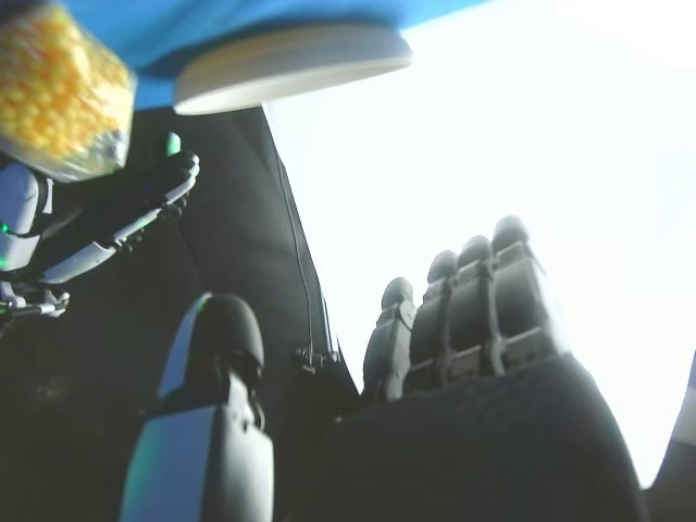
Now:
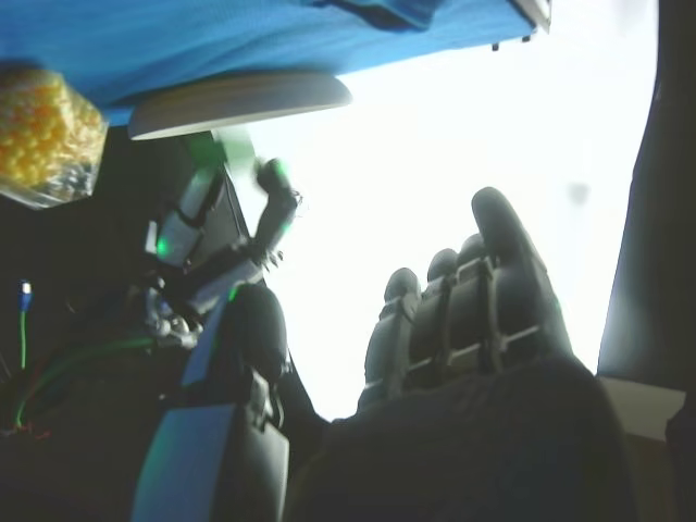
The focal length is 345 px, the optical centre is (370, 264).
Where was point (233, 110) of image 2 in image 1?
[280, 69]
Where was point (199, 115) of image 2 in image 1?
[244, 77]
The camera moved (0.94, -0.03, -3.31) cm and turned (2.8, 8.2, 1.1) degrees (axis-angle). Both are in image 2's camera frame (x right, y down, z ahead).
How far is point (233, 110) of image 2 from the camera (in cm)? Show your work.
Match in image 1: (280, 69)
Lens distortion: small
With the camera's turn undone = (280, 69) rotated by (-2.8, -8.2, -1.1) degrees = (224, 84)
Shift in y = 84 − 110 = -26 px
Pixels from centre = 84 − 264 = -180 px
Depth = (focal length × move down − pixels from centre × move ahead) ÷ shift = (345 × (-0.03) − (-180) × (-3.31)) ÷ (-26) = (-10.35 − 595.8) ÷ (-26) = -606.15 ÷ (-26) = 23.3 cm
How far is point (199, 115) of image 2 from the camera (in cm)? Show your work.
Match in image 1: (244, 77)
Lens distortion: small
With the camera's turn undone = (244, 77) rotated by (-2.8, -8.2, -1.1) degrees = (185, 90)
Shift in y = 90 − 115 = -25 px
Pixels from centre = 90 − 264 = -174 px
Depth = (focal length × move down − pixels from centre × move ahead) ÷ shift = (345 × (-0.03) − (-174) × (-3.31)) ÷ (-25) = (-10.35 − 575.94) ÷ (-25) = -586.29 ÷ (-25) = 23.5 cm
